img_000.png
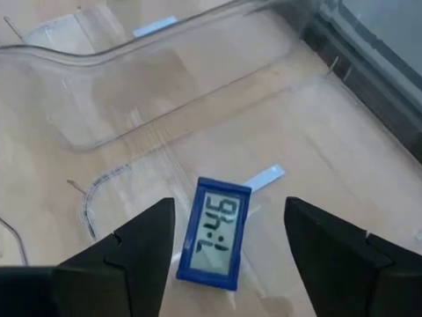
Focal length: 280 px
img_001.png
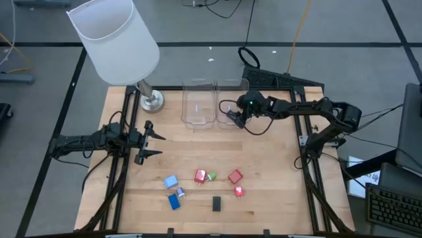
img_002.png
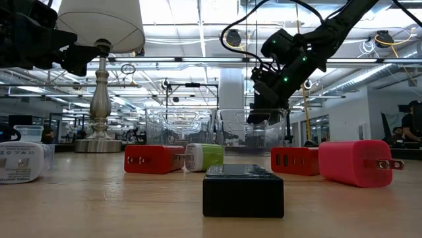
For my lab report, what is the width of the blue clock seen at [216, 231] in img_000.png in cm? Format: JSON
{"answer_cm": 3.3}

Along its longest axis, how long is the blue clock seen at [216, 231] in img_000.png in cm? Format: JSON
{"answer_cm": 6.0}

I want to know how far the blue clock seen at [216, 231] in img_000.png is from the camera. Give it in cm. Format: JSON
{"answer_cm": 16.7}

